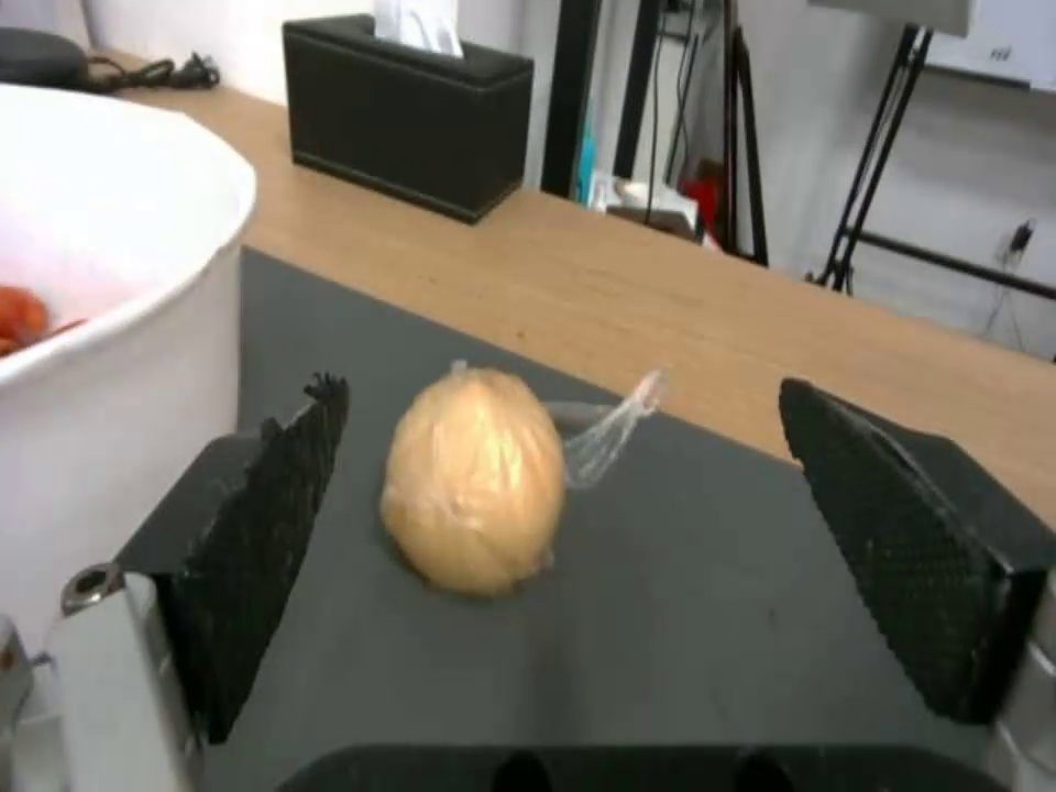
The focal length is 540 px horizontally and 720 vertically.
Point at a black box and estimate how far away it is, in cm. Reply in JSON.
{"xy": [424, 128], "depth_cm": 46.6}
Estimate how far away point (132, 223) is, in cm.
27.7
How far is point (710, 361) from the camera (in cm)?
37.8
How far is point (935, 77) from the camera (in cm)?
216.3
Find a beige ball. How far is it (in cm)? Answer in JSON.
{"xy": [474, 471], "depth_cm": 20.3}
